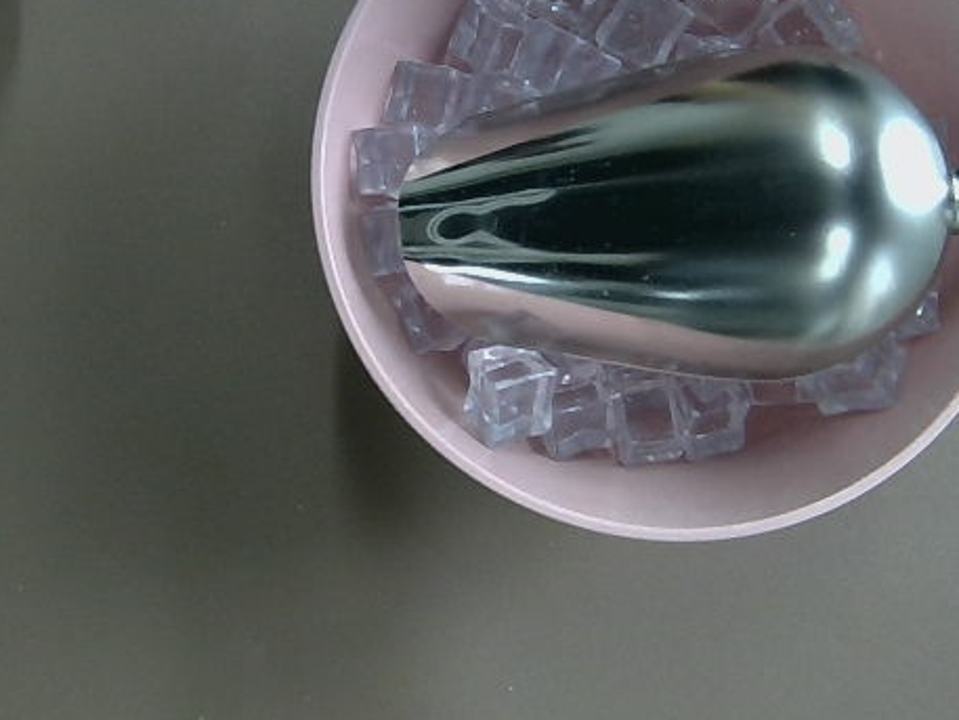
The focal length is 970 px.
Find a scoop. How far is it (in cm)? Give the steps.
Position in the image: (733, 217)
Opposite edges: (754, 54), (800, 372)
Apparent size = sqrt((800 - 754)**2 + (372 - 54)**2) = 321 px
Real size ~ 8.8 cm
Depth = focal length * real size / apparent size = 970 * 8.8 / 321 = 26.6 cm
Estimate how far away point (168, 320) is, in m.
0.361
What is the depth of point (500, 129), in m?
0.284
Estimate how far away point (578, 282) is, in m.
0.271
